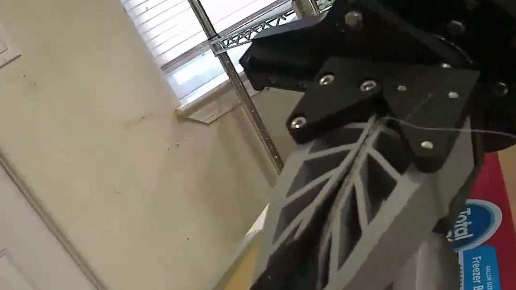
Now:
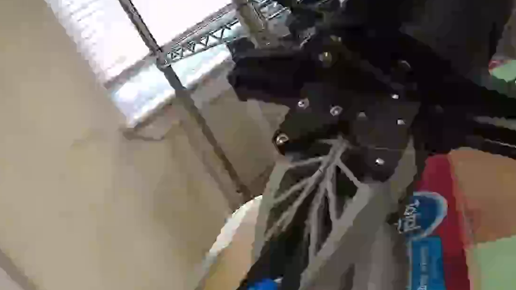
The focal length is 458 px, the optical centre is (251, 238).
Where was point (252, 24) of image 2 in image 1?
[306, 15]
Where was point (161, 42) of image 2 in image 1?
[219, 28]
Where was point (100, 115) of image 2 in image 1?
[155, 96]
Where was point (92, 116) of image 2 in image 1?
[147, 97]
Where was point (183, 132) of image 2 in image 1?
[234, 118]
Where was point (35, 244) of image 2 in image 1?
[85, 216]
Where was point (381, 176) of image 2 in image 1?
moved
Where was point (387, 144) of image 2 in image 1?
moved
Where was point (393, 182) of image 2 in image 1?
moved
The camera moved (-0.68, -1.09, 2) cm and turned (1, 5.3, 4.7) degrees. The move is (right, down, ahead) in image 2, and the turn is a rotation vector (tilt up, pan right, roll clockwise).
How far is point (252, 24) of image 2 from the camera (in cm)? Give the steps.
Same point in image 1: (306, 15)
Lens distortion: too large to triangulate
Depth: about 62.6 cm
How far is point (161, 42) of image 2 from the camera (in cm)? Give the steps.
Same point in image 1: (219, 28)
Lens distortion: small
Corrected for the turn = (219, 28) rotated by (-1, -5.3, -4.7) degrees = (160, 40)
Shift in y = 40 - 42 = -2 px, too small to triangulate
Depth: about 114.4 cm
